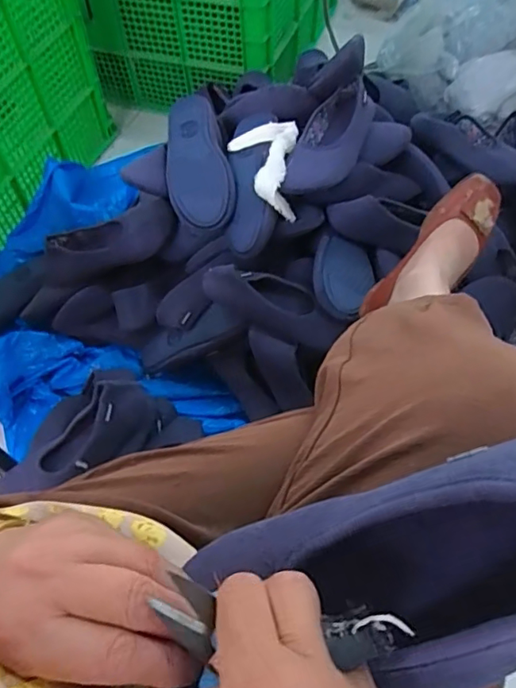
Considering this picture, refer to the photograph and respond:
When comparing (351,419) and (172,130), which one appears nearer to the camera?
(351,419)

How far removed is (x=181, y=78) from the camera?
135.5 cm

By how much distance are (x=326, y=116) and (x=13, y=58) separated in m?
0.625

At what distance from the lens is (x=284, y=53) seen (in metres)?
1.321

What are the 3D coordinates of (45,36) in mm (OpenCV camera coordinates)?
(-440, -633, 1081)

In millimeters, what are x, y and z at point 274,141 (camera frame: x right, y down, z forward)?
(24, -314, 826)

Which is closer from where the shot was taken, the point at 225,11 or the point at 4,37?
the point at 4,37

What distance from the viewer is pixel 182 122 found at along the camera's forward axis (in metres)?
0.857

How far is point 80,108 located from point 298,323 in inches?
33.35

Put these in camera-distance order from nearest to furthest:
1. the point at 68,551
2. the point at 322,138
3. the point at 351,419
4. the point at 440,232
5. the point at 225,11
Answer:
1. the point at 68,551
2. the point at 351,419
3. the point at 440,232
4. the point at 322,138
5. the point at 225,11

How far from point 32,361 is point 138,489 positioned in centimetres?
69.3

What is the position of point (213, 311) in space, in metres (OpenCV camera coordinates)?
(-0.074, -0.055, 0.873)

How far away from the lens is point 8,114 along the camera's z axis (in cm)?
104.7

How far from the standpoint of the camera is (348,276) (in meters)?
0.846

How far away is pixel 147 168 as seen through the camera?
845 millimetres

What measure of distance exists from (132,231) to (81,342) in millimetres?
239

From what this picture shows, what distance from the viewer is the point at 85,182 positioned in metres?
1.182

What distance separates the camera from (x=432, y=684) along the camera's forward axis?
0.733ft

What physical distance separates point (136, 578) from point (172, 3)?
1302mm

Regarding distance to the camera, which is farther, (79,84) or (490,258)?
(79,84)

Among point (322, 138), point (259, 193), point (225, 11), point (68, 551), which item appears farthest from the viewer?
point (225, 11)

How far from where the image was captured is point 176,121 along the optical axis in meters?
0.865

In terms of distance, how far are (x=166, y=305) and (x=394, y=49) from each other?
0.974 m
